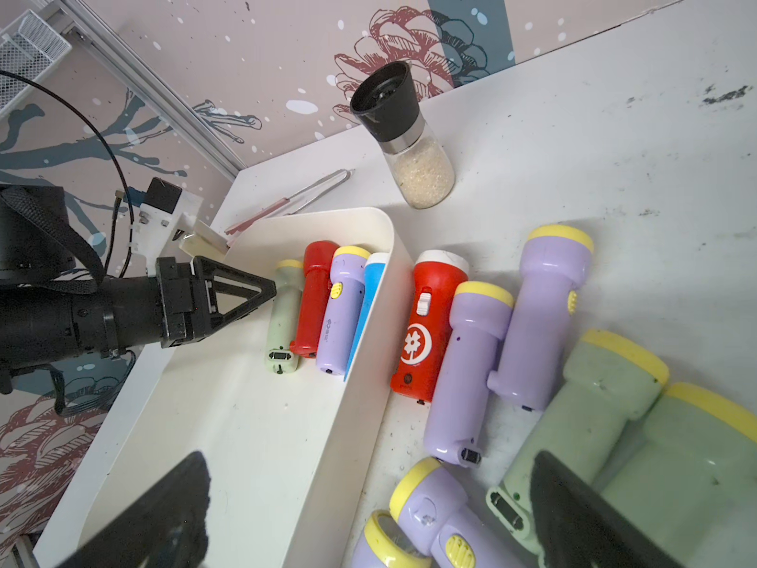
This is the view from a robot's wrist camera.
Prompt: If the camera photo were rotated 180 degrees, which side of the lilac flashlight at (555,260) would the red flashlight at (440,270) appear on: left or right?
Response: Right.

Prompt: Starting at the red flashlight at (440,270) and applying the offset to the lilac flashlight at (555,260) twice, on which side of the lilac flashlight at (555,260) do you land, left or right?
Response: Right.

